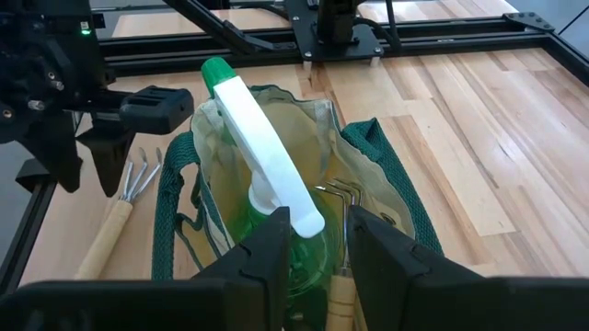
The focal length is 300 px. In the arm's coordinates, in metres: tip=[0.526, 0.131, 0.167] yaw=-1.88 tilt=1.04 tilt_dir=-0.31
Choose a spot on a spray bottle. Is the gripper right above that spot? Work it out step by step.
Spray bottle: pixel (275, 199)
Spot straight below the gripper: (316, 242)
Gap right in the image ≈ -0.017 m
Gap up in the image ≈ 0.019 m
Image right, in the arm's axes = (cos(yaw), sin(yaw)) = (cos(-1.88), sin(-1.88)) = (-0.304, -0.953)
Image up, in the arm's axes = (-sin(yaw), cos(yaw)) = (0.953, -0.304)
Move = gap right × image right + gap up × image up = -0.017 × (-0.304, -0.953) + 0.019 × (0.953, -0.304) = (0.023, 0.010) m
Goal = tip + move = (0.526, 0.131) + (0.023, 0.010) = (0.549, 0.141) m
Length of the move = √(0.023² + 0.010²) = 0.025 m
Lined up (within 0.02 m)? 0.025 ≥ 0.02, so no
